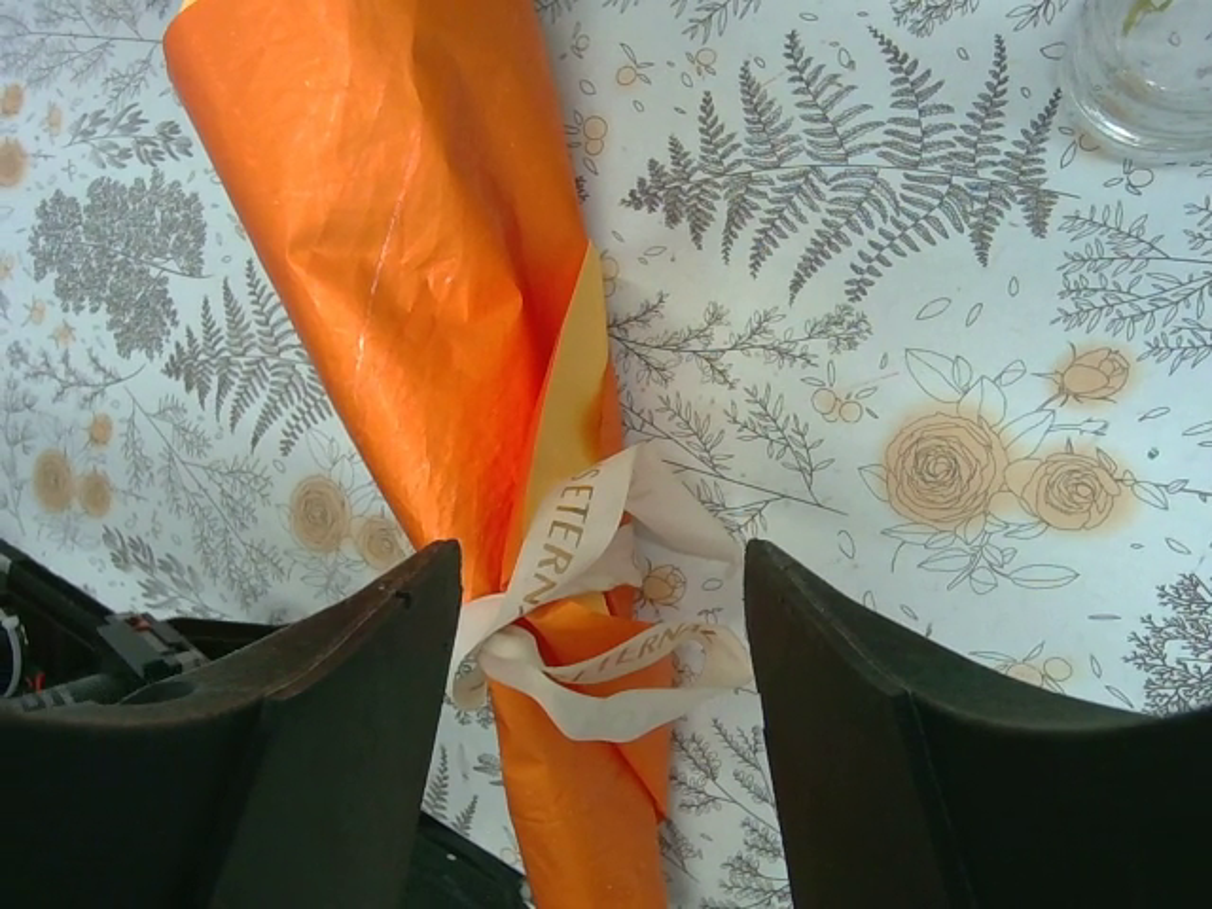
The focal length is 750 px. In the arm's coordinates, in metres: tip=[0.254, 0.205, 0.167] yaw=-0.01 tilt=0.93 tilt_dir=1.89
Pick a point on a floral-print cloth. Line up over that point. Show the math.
Floral-print cloth: at (911, 326)
Spot straight below the gripper: (761, 510)
Gap right in the picture ~ 0.054 m
Gap up in the picture ~ 0.069 m
Picture right, in the arm's axes = (cos(yaw), sin(yaw)) = (cos(-0.01), sin(-0.01)) = (1.000, -0.010)
Picture up, in the arm's axes = (-sin(yaw), cos(yaw)) = (0.010, 1.000)
Move = gap right * picture right + gap up * picture up = 0.054 * (1.000, -0.010) + 0.069 * (0.010, 1.000) = (0.055, 0.068) m
New position = tip + move = (0.254, 0.205) + (0.055, 0.068) = (0.309, 0.273) m
Length of the move = sqrt(0.055**2 + 0.068**2) = 0.087 m
Lined up already (within 0.02 m)? 0.087 >= 0.02, so no
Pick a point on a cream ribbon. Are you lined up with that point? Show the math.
Cream ribbon: at (578, 550)
Spot straight below the gripper: (761, 510)
Gap right in the picture ~ -0.025 m
Gap up in the picture ~ -0.004 m
Picture right, in the arm's axes = (cos(yaw), sin(yaw)) = (cos(-0.01), sin(-0.01)) = (1.000, -0.010)
Picture up, in the arm's axes = (-sin(yaw), cos(yaw)) = (0.010, 1.000)
Move = gap right * picture right + gap up * picture up = -0.025 * (1.000, -0.010) + (-0.004) * (0.010, 1.000) = (-0.025, -0.004) m
New position = tip + move = (0.254, 0.205) + (-0.025, -0.004) = (0.229, 0.201) m
Length of the move = sqrt((-0.025)**2 + (-0.004)**2) = 0.025 m
Lined up (within 0.02 m)? 0.025 >= 0.02, so no
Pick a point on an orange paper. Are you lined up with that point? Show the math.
Orange paper: at (381, 133)
Spot straight below the gripper: (761, 510)
Gap right in the picture ~ -0.090 m
Gap up in the picture ~ 0.117 m
Picture right, in the arm's axes = (cos(yaw), sin(yaw)) = (cos(-0.01), sin(-0.01)) = (1.000, -0.010)
Picture up, in the arm's axes = (-sin(yaw), cos(yaw)) = (0.010, 1.000)
Move = gap right * picture right + gap up * picture up = -0.090 * (1.000, -0.010) + 0.117 * (0.010, 1.000) = (-0.089, 0.118) m
New position = tip + move = (0.254, 0.205) + (-0.089, 0.118) = (0.165, 0.323) m
Length of the move = sqrt((-0.089)**2 + 0.118**2) = 0.148 m
Lined up (within 0.02 m)? 0.148 >= 0.02, so no
